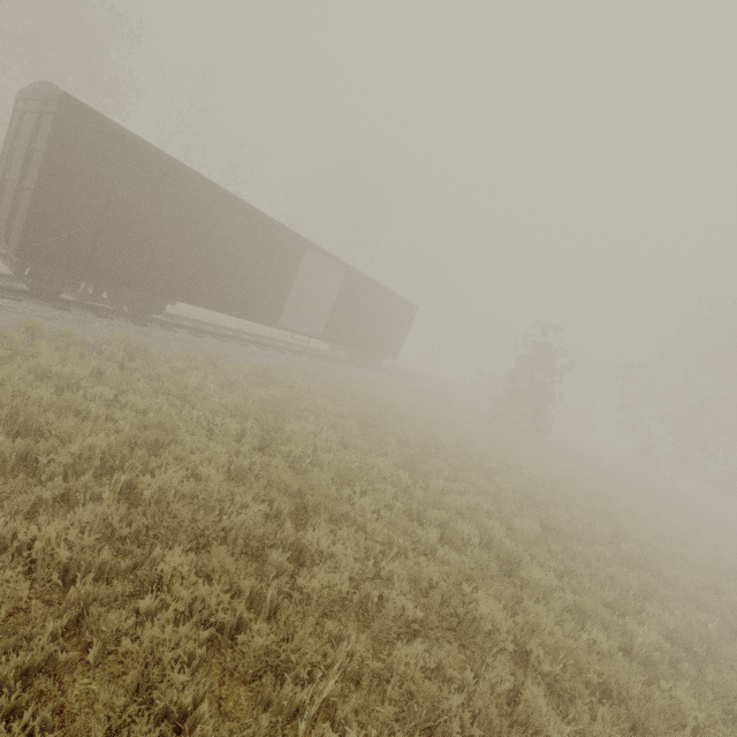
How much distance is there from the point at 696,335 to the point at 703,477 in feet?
34.6

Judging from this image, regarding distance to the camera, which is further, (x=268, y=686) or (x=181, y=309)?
(x=181, y=309)

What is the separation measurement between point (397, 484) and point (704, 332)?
3054 cm

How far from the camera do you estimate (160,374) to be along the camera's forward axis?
9242 millimetres

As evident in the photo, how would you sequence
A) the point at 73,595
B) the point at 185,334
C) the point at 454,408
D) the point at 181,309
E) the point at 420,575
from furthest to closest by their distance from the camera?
the point at 454,408
the point at 181,309
the point at 185,334
the point at 420,575
the point at 73,595

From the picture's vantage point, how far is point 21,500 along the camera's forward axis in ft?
12.6

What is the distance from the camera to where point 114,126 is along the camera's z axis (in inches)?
338

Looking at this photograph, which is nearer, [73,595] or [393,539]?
[73,595]

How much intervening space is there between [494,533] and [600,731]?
3.47m

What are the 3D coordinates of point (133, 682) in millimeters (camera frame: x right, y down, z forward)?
(-1846, 2460, 2889)

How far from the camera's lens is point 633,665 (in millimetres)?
5773

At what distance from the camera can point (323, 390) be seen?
14031mm

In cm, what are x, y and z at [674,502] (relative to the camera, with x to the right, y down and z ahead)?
(1854, 813, 2234)

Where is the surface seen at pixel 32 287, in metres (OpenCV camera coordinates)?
(-8.47, -2.05, 9.30)

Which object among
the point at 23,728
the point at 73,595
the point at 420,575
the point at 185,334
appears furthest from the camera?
the point at 185,334

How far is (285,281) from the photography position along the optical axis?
563 inches

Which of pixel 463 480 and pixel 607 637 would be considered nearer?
pixel 607 637

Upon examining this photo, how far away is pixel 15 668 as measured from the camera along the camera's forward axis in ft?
8.73

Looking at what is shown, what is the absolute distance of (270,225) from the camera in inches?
502

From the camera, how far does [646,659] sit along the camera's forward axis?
618cm

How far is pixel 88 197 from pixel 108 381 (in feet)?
15.7

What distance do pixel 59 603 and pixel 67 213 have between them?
8.79 meters
